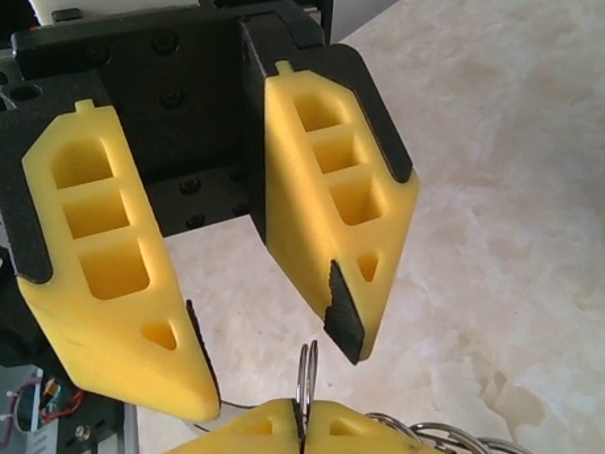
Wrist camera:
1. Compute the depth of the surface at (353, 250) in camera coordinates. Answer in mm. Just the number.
104
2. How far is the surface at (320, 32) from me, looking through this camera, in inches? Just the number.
5.1
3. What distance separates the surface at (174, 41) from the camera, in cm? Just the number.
12.7
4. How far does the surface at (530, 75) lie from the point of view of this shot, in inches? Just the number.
18.7
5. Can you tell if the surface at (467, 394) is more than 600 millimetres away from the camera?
No
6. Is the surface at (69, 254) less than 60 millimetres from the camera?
No
